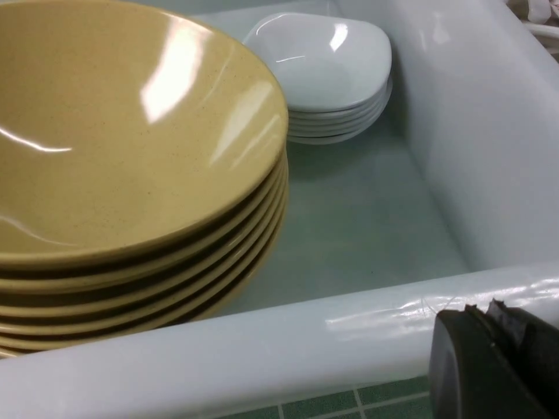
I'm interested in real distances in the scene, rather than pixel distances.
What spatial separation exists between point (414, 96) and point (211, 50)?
181 millimetres

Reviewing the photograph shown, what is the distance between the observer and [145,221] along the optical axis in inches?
12.65

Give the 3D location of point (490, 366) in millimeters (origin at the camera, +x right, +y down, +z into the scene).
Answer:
(36, 27, 90)

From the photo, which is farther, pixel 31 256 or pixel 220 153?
pixel 220 153

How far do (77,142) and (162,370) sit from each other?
210 mm

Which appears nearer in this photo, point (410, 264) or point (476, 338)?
point (476, 338)

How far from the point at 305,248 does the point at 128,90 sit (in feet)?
0.551

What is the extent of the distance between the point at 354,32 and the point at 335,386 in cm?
35.4

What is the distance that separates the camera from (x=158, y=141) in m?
0.350

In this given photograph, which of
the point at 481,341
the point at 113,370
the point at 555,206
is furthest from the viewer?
the point at 555,206

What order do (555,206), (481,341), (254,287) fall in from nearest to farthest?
(481,341) < (555,206) < (254,287)

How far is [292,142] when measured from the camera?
0.467 m

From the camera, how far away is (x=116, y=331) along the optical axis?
0.238 meters

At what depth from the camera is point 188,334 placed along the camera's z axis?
0.641ft

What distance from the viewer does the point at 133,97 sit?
35.4cm

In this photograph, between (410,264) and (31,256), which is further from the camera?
(410,264)

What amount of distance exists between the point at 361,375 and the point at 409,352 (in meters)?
0.019

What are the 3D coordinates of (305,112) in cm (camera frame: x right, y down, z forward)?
(2.0, -7.5, 40.4)

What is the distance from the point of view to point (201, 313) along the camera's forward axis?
25.6cm

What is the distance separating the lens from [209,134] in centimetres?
33.6

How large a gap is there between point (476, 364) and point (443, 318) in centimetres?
1.8

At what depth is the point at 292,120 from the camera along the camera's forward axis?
0.410 metres

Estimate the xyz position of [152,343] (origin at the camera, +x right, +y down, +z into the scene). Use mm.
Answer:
(-47, 49, 193)
